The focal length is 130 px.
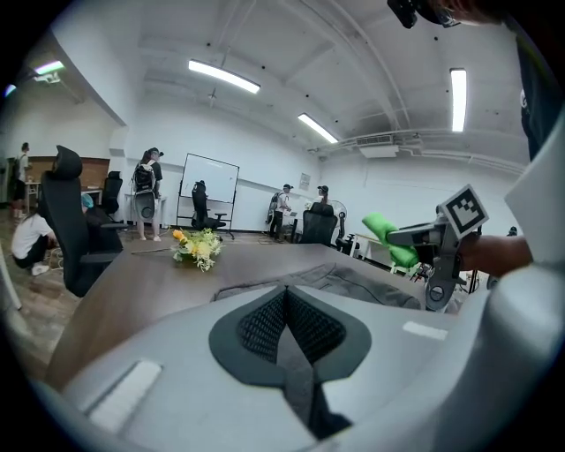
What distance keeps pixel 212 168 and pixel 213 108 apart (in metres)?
1.577

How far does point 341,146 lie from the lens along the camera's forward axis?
11.015 ft

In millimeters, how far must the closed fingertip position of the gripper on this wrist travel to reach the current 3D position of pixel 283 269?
434

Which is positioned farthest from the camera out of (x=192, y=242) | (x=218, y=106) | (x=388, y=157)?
(x=388, y=157)

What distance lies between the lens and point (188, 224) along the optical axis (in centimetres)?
270.4

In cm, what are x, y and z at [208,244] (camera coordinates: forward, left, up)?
(46.2, 29.0, -8.3)

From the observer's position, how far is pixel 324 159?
467.6 centimetres

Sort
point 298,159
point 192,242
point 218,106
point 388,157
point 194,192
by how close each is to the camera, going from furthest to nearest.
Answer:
1. point 298,159
2. point 388,157
3. point 218,106
4. point 194,192
5. point 192,242

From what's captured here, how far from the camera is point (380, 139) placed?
94.31 inches

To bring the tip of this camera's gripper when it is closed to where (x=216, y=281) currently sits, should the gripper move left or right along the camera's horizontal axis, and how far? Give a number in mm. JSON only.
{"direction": "left", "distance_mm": 210}

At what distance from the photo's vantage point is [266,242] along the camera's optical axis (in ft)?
10.852

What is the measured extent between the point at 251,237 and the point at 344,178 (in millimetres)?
3453

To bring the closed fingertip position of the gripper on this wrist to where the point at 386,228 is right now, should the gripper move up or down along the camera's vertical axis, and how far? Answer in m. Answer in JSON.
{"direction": "up", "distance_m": 0.041}

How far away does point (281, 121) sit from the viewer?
3.097 metres

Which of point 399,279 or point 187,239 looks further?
point 399,279

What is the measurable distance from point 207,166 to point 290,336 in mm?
3186

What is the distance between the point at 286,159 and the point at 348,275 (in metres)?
4.123

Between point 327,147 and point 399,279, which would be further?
point 327,147

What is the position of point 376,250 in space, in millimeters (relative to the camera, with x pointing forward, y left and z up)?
(3025, -2356, -727)

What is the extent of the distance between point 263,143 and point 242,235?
259.0 centimetres

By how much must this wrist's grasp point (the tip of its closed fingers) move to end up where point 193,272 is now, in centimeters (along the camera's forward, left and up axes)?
(24.6, 29.4, -10.4)

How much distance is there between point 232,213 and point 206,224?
1045 mm

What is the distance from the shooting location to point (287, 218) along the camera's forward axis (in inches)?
170.80

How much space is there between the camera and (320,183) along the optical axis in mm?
4774

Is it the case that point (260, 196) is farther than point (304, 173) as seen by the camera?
No

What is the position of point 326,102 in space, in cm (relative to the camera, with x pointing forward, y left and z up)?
(223.9, -87.9, 257.9)

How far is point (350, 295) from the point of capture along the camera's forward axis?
0.300 metres
